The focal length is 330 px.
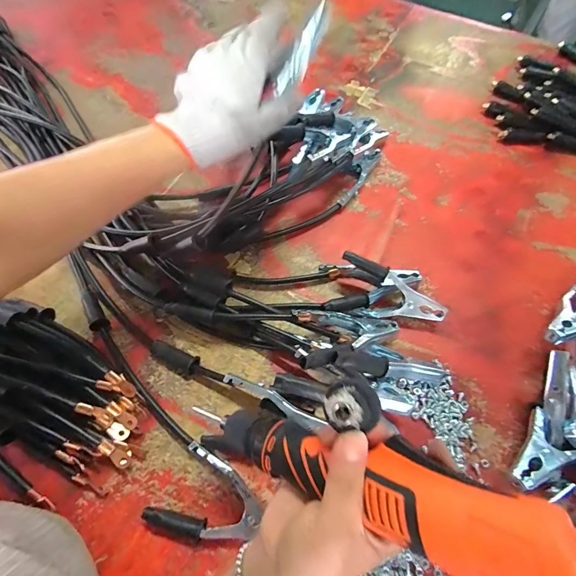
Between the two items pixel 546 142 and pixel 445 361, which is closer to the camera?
pixel 445 361

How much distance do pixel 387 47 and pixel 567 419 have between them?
0.805 metres

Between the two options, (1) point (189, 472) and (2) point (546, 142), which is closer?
(1) point (189, 472)

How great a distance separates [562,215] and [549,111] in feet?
0.738

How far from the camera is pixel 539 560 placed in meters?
0.133

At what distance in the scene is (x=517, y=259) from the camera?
49.6 centimetres

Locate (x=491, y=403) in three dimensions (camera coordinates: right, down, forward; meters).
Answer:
(0.245, 0.139, 0.395)

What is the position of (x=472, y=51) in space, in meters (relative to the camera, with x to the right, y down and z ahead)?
(0.418, -0.535, 0.760)

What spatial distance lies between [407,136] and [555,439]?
51.4 cm

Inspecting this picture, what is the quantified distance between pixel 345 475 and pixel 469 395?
0.937 feet

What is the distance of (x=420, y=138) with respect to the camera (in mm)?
615

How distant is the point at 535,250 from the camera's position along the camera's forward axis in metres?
0.503

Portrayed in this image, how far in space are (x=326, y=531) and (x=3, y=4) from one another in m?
1.261

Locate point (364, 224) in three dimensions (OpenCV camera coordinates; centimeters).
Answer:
(11.8, -9.7, 51.5)

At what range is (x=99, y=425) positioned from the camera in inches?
13.75

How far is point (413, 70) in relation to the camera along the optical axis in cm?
71.6

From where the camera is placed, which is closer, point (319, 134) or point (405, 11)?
point (319, 134)

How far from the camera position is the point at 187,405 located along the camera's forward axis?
384 millimetres

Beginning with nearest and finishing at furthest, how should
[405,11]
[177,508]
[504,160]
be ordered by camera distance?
[177,508]
[504,160]
[405,11]

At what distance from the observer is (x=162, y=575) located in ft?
1.015

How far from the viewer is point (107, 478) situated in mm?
350

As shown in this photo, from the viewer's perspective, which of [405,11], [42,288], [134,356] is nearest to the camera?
[134,356]

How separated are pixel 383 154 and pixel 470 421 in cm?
43.8
